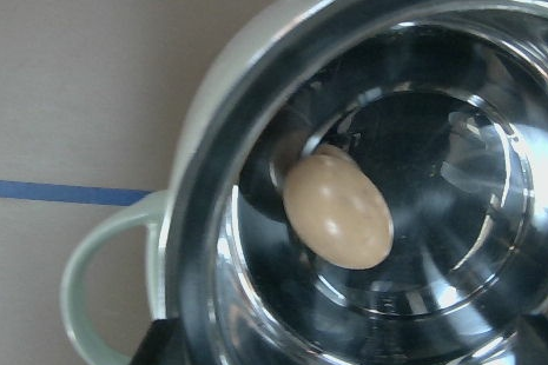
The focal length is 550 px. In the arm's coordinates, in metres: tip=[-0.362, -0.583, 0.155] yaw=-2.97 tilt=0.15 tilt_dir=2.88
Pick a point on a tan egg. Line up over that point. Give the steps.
Tan egg: pixel (337, 211)
Spot straight below the gripper: (304, 227)
Offset right in the picture: about 0.015 m
Offset up in the picture: about 0.009 m
Picture right, in the arm's axes = (cos(yaw), sin(yaw)) = (cos(-2.97), sin(-2.97)) = (-0.985, -0.171)
Picture up, in the arm's axes = (-sin(yaw), cos(yaw)) = (0.171, -0.985)
Move = offset right * picture right + offset up * picture up = 0.015 * (-0.985, -0.171) + 0.009 * (0.171, -0.985) = (-0.013, -0.011) m
Goal = tip + move = (-0.362, -0.583) + (-0.013, -0.011) = (-0.375, -0.594) m
Length of the move = sqrt((-0.013)^2 + (-0.011)^2) = 0.017 m
Lined up already (within 0.02 m)? 0.017 < 0.02, so yes
